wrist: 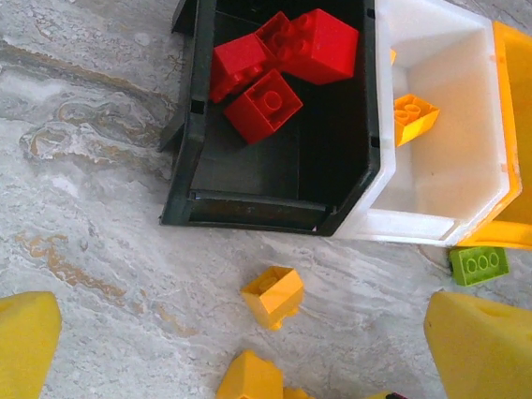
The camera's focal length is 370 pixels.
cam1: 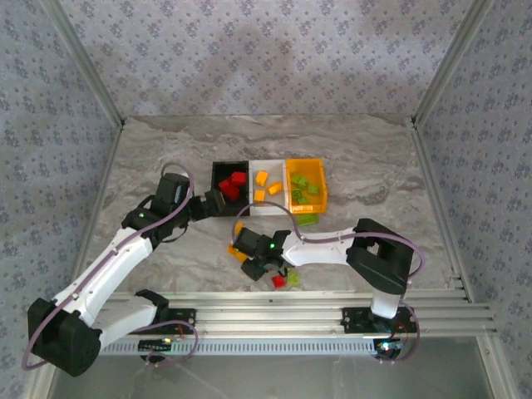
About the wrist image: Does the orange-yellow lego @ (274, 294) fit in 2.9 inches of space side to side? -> Yes.
